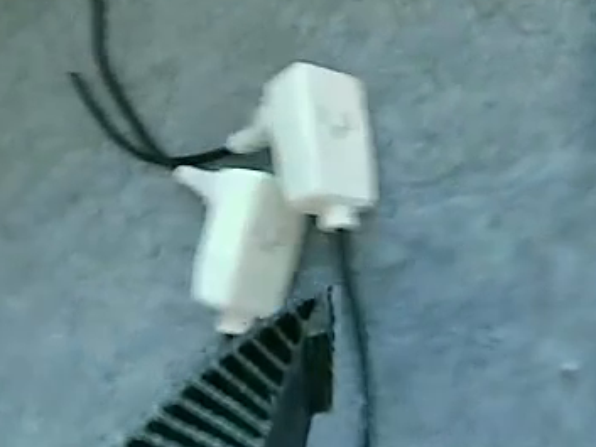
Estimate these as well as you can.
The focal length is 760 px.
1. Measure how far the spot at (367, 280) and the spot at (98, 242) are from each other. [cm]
It's about 17.0 cm.
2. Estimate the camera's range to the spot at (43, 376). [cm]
39.4 cm or so.
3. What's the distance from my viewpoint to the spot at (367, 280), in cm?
Estimated at 28.6 cm.
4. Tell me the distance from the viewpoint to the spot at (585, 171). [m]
I'd say 0.242 m.
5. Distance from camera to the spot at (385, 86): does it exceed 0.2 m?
Yep.
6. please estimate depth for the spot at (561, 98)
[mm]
The camera is 255 mm from the spot at (561, 98).
